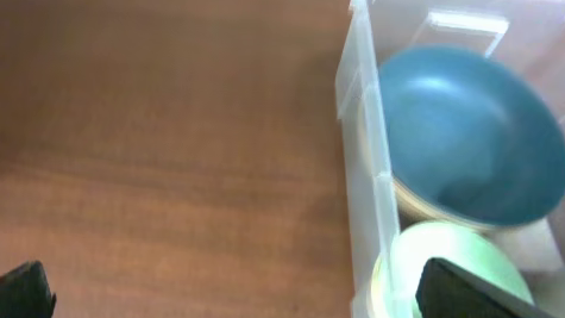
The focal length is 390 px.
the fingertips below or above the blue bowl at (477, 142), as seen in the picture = below
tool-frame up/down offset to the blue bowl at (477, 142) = down by 115mm
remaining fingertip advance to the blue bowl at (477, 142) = 316mm
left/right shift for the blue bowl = right by 267mm
